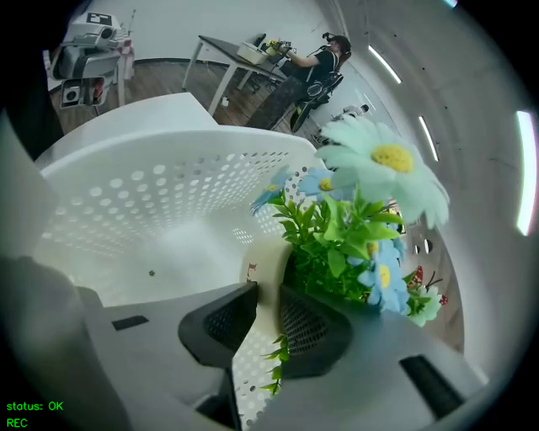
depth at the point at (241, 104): 1.62 meters
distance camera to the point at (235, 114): 1.47 meters
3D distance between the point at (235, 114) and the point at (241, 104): 0.38 meters
